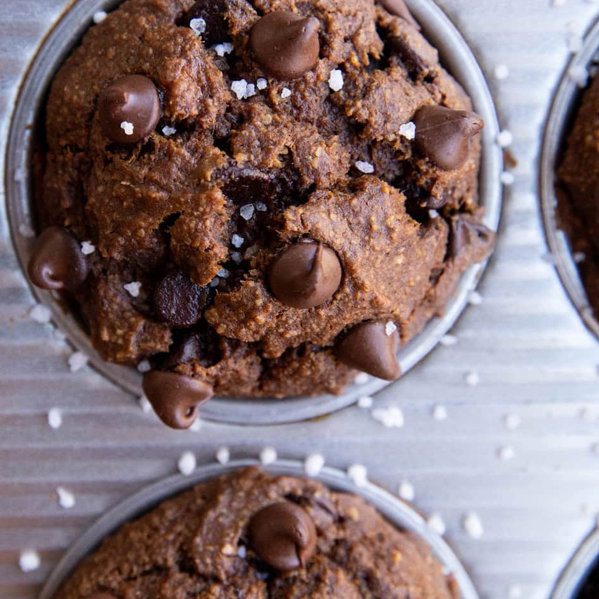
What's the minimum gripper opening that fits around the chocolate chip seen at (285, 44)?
1.0cm
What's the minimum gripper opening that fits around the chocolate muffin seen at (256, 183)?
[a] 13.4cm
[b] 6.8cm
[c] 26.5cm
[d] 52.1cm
b
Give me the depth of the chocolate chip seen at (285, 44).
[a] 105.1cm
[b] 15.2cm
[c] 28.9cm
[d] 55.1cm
b
